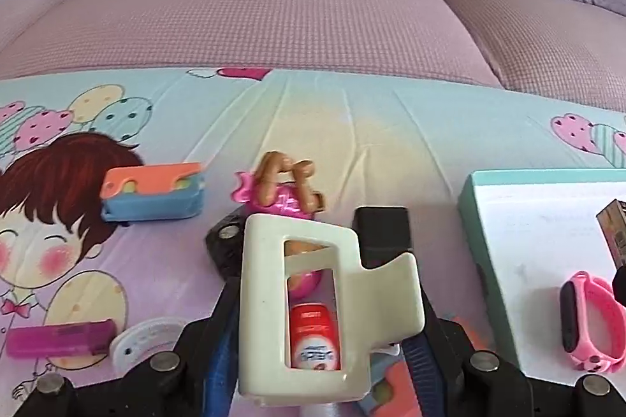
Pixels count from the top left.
Sliding the camera sideways to get the pink wristband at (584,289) out of the shot quickest, which way should it move, left or right?
=> Left.
Going sideways from the left border of the picture to the pink wristband, would the path cross the white plastic clip's horizontal position?
=> Yes.
If the lens is focused on the pink wristband, should I tell the photographer to turn the focus nearer or farther to sharpen the white plastic clip?
=> Nearer.
Sorting items by how far they are from the camera, farthest first, does the white plastic clip come after the pink wristband?
=> Yes.
